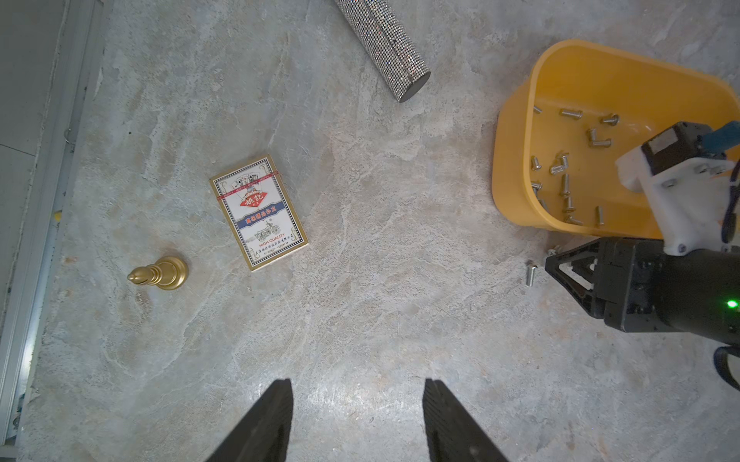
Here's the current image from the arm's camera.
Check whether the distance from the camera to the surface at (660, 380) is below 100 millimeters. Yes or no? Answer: No.
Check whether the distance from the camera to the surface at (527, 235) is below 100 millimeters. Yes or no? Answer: No.
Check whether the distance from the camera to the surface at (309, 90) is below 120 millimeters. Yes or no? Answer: No.
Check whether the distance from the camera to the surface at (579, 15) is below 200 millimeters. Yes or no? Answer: No.
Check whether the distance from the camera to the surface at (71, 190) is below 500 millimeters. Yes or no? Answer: Yes.
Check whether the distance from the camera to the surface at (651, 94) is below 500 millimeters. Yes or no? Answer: Yes.
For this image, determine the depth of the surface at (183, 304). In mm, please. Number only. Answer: 238
